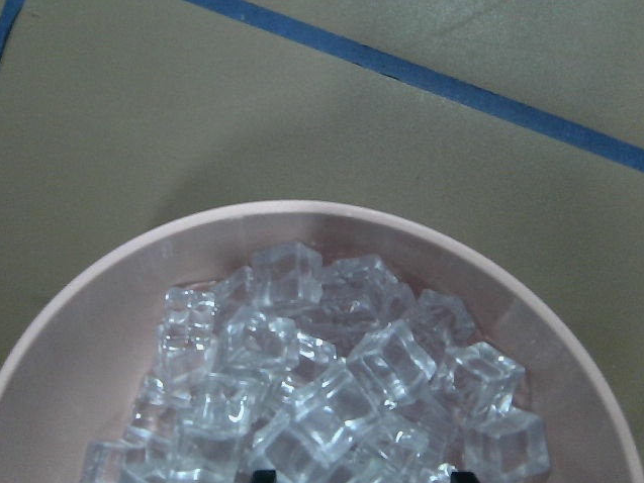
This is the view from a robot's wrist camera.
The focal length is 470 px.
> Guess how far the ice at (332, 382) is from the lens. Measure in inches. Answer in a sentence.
Relative to the camera, the ice at (332, 382) sits at a depth of 6.7 in.
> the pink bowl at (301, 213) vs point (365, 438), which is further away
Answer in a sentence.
Comparing the pink bowl at (301, 213) with point (365, 438), the object at greater depth is point (365, 438).
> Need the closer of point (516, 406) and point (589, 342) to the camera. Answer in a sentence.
Comparing point (516, 406) with point (589, 342), the nearer to the camera is point (516, 406).
